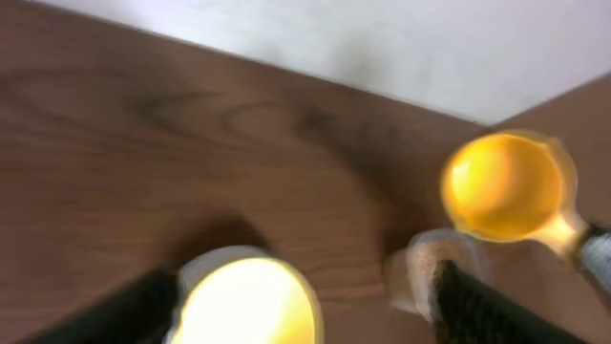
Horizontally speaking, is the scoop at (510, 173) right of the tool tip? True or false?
true
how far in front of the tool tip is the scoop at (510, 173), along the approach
Counting only the direction the gripper points, the scoop at (510, 173) is ahead of the jaw tips by 10.6 centimeters.
